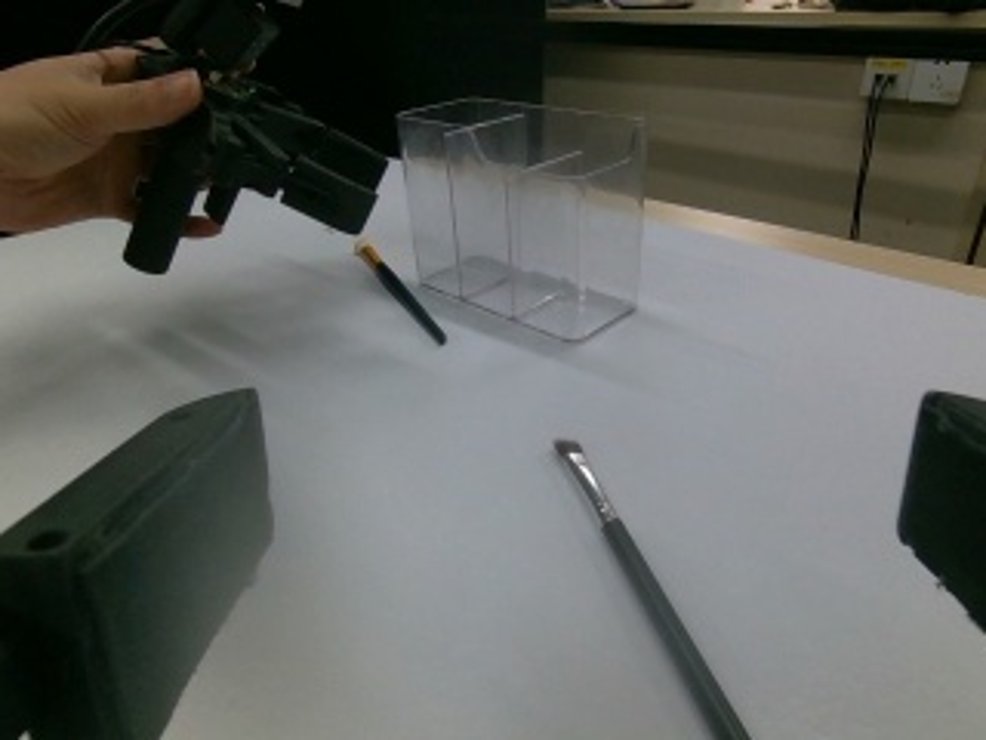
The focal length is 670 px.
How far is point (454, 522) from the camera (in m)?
0.23
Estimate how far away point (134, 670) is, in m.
0.06
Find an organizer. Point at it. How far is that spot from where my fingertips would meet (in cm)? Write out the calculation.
Where the fingertips would meet: pixel (575, 408), depth: about 11.2 cm
Organizer: pixel (525, 171), depth: about 30.7 cm
Ahead = object depth - fingertip depth = 30.7 - 11.2 = 19.5 cm
Right of the fingertips: about -0.8 cm
Down from the fingertips: about -9.7 cm
Total distance = sqrt(ahead^2 + right^2 + down^2) = sqrt(19.5^2 + (-0.8)^2 + (-9.7)^2) = 21.8 cm
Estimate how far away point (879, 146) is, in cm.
133.8
